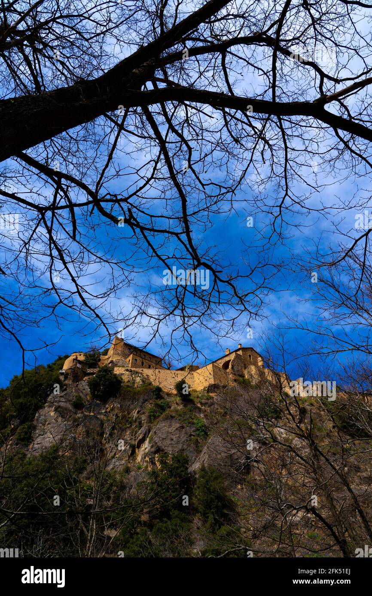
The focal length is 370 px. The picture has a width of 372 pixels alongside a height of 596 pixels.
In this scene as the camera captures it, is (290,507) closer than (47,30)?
No

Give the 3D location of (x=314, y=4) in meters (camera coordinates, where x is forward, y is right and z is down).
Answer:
(2.70, 0.95, -2.17)

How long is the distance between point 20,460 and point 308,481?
1715 centimetres

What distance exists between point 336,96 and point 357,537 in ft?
30.5

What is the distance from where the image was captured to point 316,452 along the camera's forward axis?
730cm

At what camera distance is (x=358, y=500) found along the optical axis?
25.5 feet

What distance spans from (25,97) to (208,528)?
19937mm

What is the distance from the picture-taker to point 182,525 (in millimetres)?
18828

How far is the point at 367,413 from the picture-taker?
7074 millimetres

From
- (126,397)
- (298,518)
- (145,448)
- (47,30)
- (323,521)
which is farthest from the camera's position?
(126,397)

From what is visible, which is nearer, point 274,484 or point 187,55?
point 187,55

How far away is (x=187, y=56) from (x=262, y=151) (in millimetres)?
1103

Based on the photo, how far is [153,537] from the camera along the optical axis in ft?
58.3

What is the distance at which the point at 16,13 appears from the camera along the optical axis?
241 cm

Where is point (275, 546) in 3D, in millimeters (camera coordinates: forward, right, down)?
(11844, 2894, 8029)

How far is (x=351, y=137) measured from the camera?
2959mm

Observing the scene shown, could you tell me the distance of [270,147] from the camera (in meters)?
3.36

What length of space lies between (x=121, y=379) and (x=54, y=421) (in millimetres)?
9240

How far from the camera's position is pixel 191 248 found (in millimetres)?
3406

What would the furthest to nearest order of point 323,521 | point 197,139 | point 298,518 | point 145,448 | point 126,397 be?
point 126,397 > point 145,448 > point 298,518 > point 323,521 > point 197,139

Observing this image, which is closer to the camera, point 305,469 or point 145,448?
point 305,469

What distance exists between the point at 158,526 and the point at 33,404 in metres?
19.1

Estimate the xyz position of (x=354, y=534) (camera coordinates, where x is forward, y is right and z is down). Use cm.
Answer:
(819, 377, 530)
